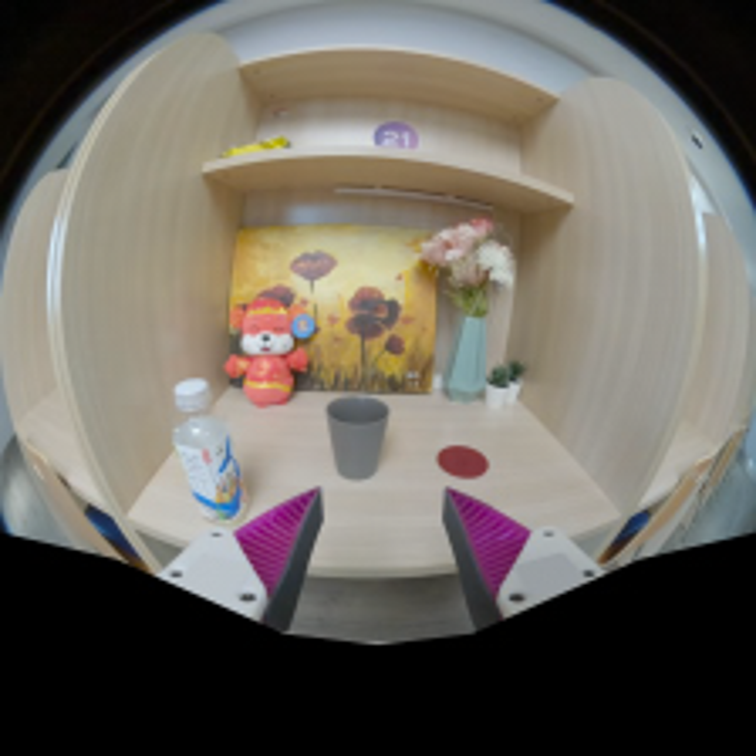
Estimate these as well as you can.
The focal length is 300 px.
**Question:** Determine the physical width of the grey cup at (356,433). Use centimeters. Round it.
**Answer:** ~7 cm

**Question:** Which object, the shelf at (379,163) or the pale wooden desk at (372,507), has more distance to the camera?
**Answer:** the shelf

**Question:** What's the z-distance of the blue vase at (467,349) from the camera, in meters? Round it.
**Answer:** ~0.64 m

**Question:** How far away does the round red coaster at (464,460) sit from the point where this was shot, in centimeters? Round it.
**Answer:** ~47 cm

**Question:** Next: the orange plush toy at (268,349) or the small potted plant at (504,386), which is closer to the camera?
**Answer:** the orange plush toy

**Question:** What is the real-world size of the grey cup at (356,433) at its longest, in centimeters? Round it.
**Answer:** ~12 cm

